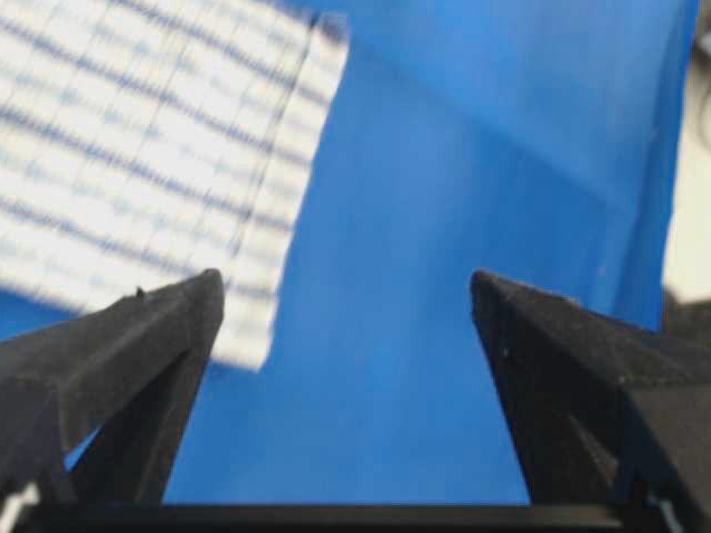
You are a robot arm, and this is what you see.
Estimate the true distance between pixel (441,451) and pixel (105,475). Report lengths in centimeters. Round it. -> 19 cm
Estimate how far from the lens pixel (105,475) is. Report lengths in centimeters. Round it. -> 12 cm
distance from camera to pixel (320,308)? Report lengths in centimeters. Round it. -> 27 cm
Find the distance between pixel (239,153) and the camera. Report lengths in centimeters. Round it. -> 25 cm
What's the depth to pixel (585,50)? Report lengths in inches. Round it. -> 15 in
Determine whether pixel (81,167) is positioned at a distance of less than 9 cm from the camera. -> no
